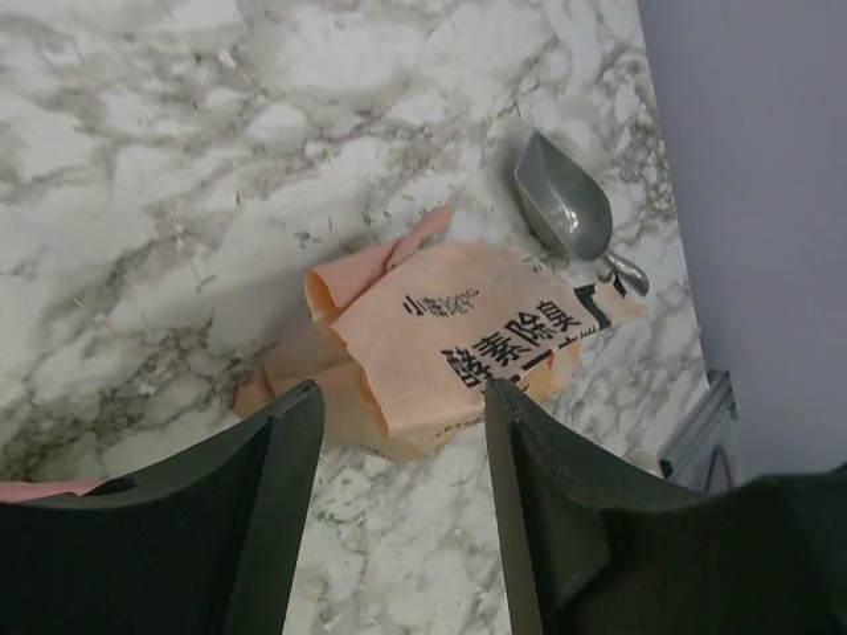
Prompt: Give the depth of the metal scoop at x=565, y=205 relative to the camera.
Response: 52.6 cm

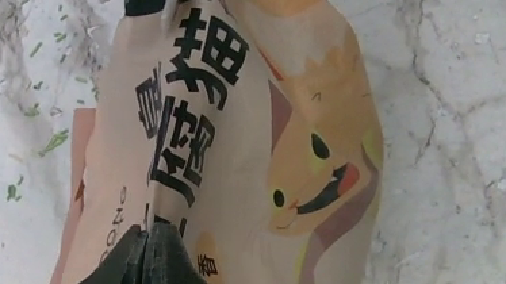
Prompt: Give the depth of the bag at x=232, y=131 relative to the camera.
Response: 16.4 cm

